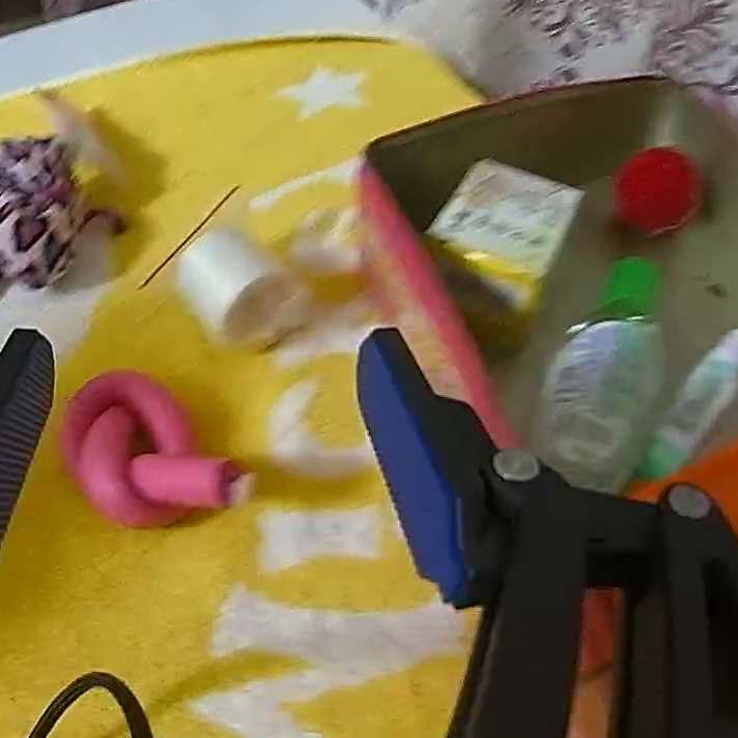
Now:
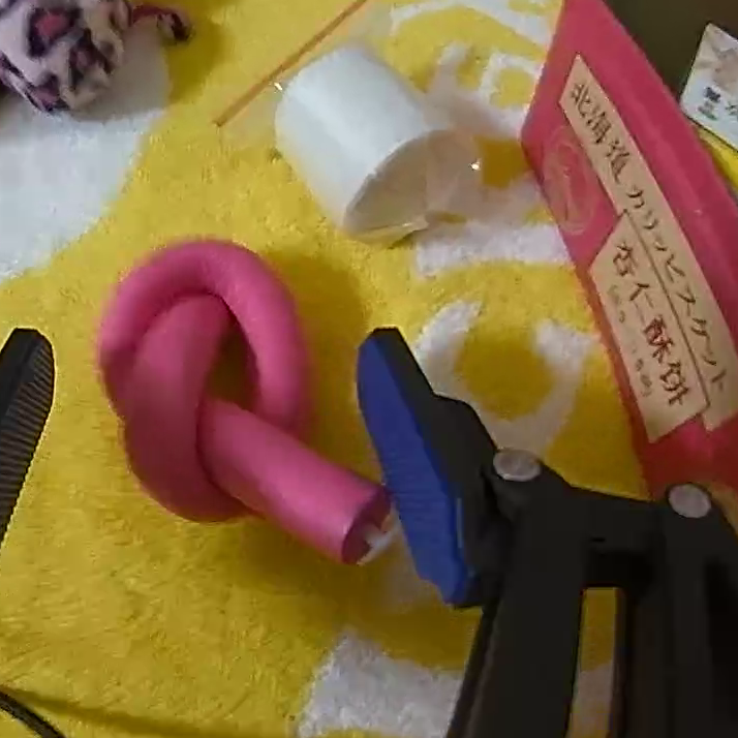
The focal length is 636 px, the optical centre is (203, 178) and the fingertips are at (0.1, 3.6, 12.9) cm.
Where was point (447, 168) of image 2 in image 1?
[280, 297]
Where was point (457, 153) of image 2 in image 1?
[285, 286]
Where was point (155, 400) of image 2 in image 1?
[97, 469]
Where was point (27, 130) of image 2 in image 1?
[18, 303]
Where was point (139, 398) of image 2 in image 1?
[86, 468]
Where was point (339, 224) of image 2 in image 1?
[217, 342]
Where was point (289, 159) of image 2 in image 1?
[187, 304]
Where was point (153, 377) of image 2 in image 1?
[94, 455]
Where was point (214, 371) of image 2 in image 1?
[132, 449]
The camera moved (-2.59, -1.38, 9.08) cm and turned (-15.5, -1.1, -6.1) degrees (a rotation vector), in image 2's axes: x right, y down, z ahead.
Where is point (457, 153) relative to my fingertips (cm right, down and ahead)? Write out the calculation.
In image 1: (285, 286)
Lens distortion: too large to triangulate
Depth by eye ≈ 13.9 cm
Right of the camera ≈ 5.9 cm
Down from the camera ≈ -0.6 cm
Offset = (right, down, depth) − fingertips = (5.9, -0.6, 13.9) − (0.1, 3.6, 12.9) = (5.8, -4.2, 1.0) cm
Between the fingers? no
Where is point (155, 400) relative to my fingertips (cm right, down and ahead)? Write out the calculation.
In image 1: (97, 469)
Lens distortion: too large to triangulate
Depth by eye ≈ 12.0 cm
Right of the camera ≈ -0.9 cm
Down from the camera ≈ 4.4 cm
Offset = (right, down, depth) − fingertips = (-0.9, 4.4, 12.0) − (0.1, 3.6, 12.9) = (-1.0, 0.8, -0.9) cm
Between the fingers? yes
